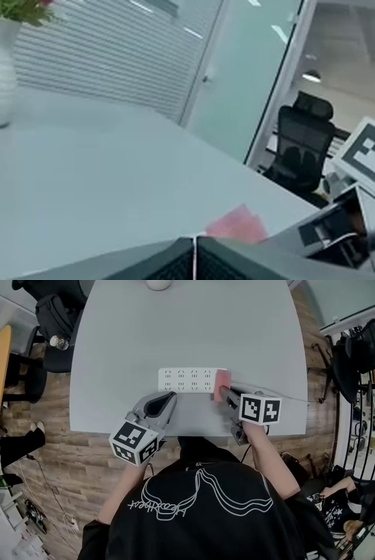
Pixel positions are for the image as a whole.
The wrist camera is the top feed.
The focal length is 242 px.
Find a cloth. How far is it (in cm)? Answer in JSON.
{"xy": [237, 225], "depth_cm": 24.8}
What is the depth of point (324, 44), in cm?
430.1
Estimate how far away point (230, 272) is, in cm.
7.9
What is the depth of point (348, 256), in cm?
20.6
